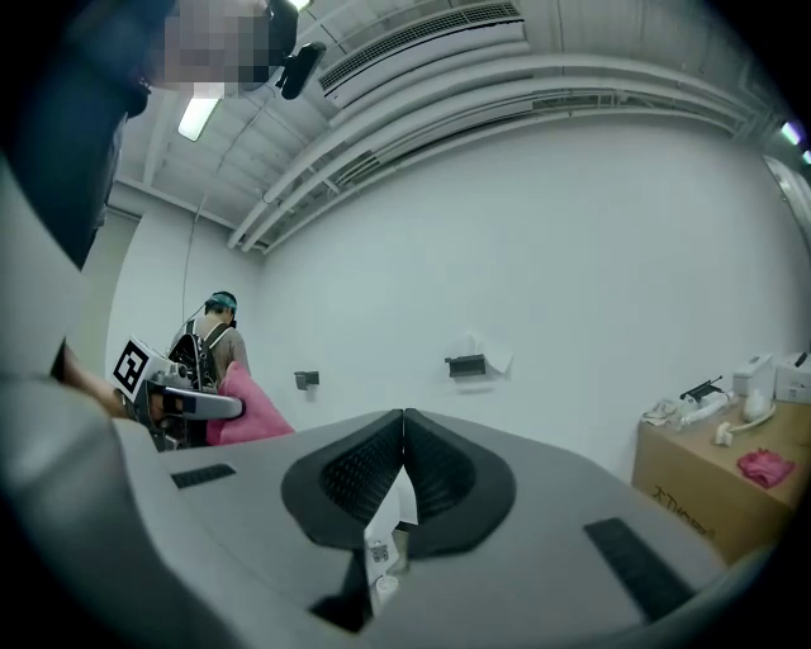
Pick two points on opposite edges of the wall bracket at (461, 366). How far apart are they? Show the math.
True span ≈ 16.7 cm
Edges: (448, 368), (485, 364)
Apparent span = √((485 − 448)² + (368 − 364)²) = 37 px
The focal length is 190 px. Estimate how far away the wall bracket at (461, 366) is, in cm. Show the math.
Distance = focal length × true span / apparent span = 190 × 16.7 / 37 = 85.8 cm
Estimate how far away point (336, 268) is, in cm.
134.3
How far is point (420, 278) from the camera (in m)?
1.02
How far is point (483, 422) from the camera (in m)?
0.78
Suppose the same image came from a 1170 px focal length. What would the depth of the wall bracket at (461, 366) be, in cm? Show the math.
Distance = focal length × true span / apparent span = 1170 × 16.7 / 37 = 528.1 cm
